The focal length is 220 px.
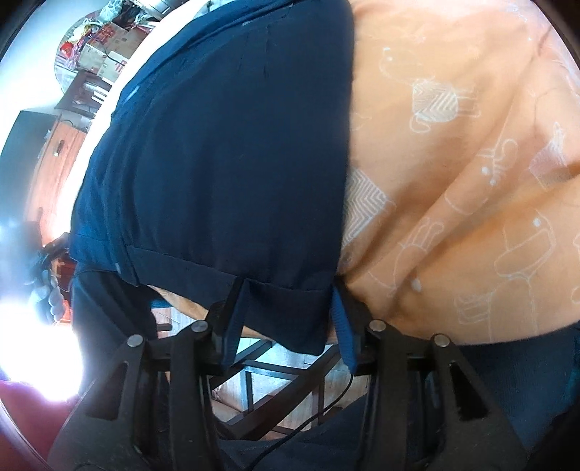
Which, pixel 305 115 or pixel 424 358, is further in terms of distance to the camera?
pixel 305 115

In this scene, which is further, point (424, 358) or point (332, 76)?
point (332, 76)

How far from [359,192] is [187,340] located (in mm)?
103

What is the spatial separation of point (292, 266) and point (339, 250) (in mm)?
28

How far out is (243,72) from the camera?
146mm

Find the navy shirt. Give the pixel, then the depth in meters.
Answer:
(225, 152), 0.149 meters

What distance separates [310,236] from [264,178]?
0.045m

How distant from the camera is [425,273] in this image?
90 mm

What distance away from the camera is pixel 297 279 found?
127mm

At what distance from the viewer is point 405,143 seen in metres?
0.092

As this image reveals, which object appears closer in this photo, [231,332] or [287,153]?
[231,332]

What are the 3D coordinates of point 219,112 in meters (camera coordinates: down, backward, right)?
(-0.101, -0.154, -0.053)

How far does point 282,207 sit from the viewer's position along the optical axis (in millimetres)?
130

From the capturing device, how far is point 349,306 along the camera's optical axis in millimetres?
96

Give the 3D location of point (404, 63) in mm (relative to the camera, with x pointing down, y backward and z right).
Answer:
(-105, -90, 71)

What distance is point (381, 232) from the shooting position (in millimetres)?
104

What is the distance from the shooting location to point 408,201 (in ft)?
0.323

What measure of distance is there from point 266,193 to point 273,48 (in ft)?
0.414
